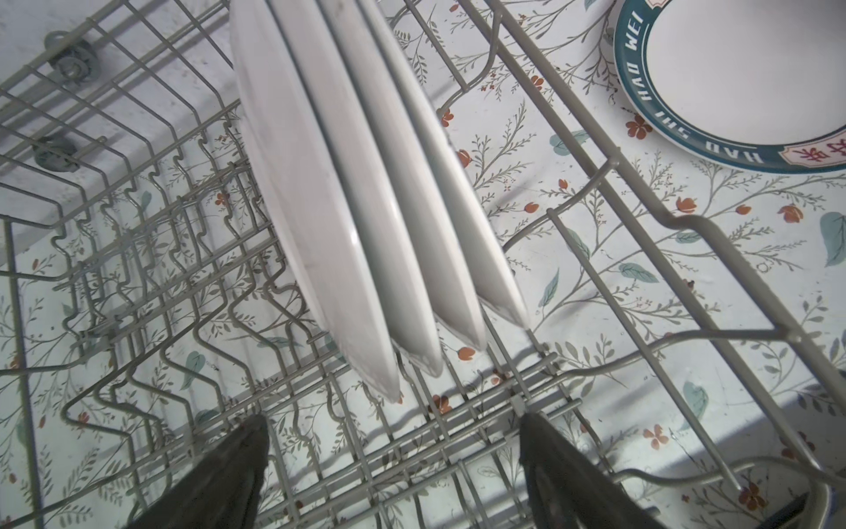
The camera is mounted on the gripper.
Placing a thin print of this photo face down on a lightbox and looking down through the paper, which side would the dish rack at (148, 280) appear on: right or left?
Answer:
Right
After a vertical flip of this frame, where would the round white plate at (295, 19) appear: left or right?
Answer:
Left
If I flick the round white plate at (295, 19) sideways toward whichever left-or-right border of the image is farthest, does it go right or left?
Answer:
Right
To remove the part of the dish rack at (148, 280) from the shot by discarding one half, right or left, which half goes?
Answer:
Left
